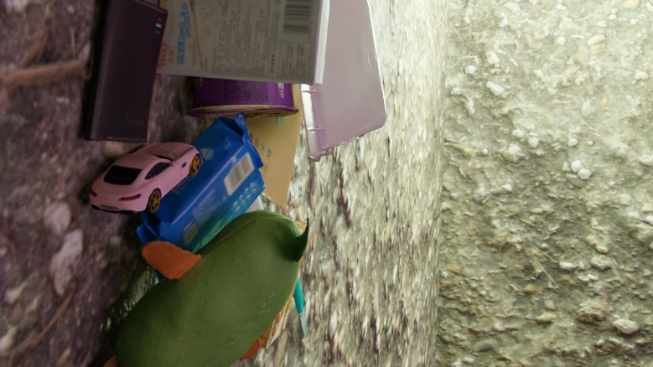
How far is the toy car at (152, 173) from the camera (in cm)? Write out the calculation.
Opposite edges: (107, 211), (182, 142)
Actual size ≈ 8.6 cm
Size in pixels = √((182 − 107)² + (211 − 142)²) = 102 px
Focal length ≈ 770 px
Distance = focal length × actual size ÷ size in pixels = 770 × 8.6 ÷ 102 = 64.9 cm
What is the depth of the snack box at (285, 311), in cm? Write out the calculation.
Opposite edges: (303, 220), (269, 346)
Actual size ≈ 17.1 cm
Size in pixels = √((303 − 269)² + (346 − 220)²) = 131 px
Distance = focal length × actual size ÷ size in pixels = 770 × 17.1 ÷ 131 = 100.5 cm
